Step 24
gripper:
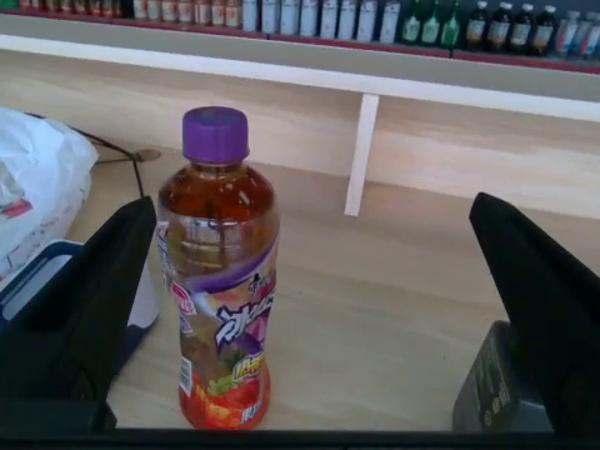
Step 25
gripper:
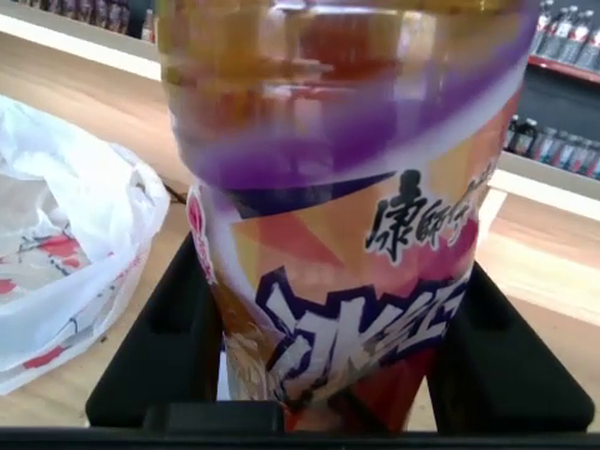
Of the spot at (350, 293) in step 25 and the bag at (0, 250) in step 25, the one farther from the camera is the bag at (0, 250) in step 25.
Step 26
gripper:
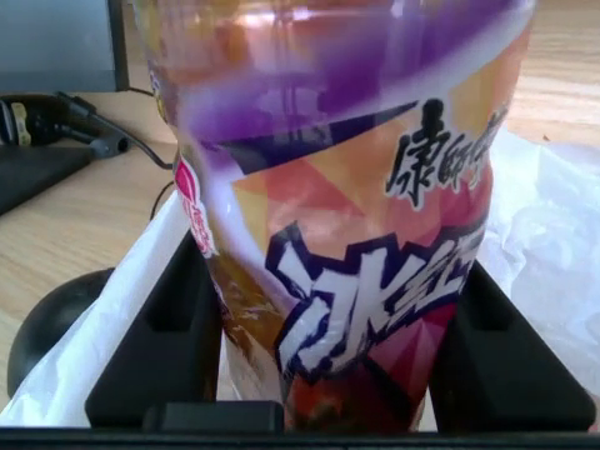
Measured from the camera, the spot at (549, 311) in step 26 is 19.6 cm away.
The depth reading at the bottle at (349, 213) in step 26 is 6.1 cm.
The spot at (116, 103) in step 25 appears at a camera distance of 58.5 cm.
